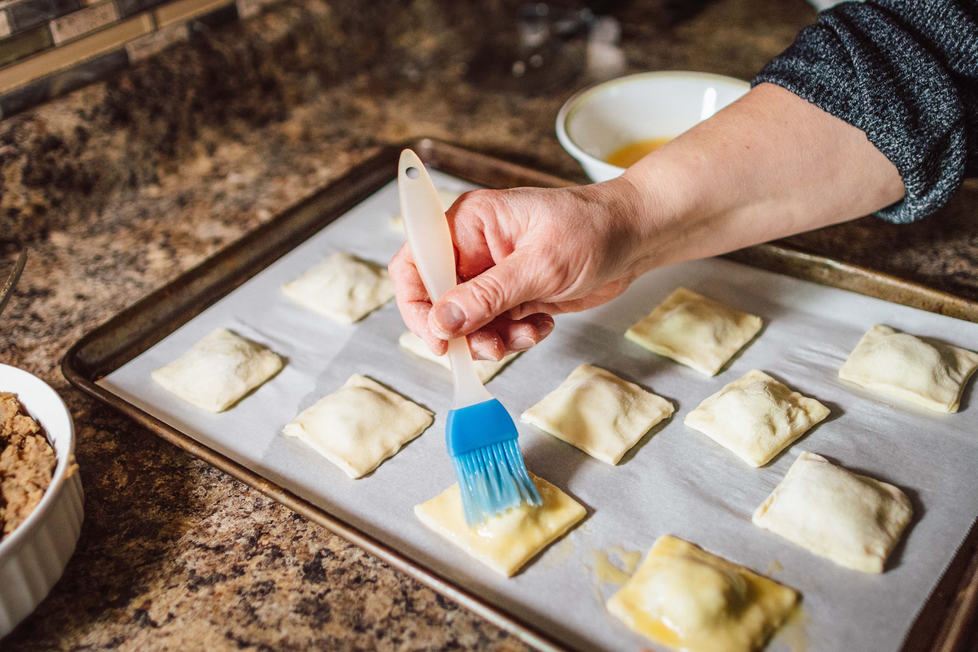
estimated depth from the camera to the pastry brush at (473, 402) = 511 millimeters
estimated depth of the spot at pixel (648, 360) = 592 millimeters
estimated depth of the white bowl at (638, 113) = 698 millimeters
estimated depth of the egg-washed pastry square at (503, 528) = 476 millimeters
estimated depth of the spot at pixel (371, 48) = 880 millimeters
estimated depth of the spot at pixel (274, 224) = 675 millimeters
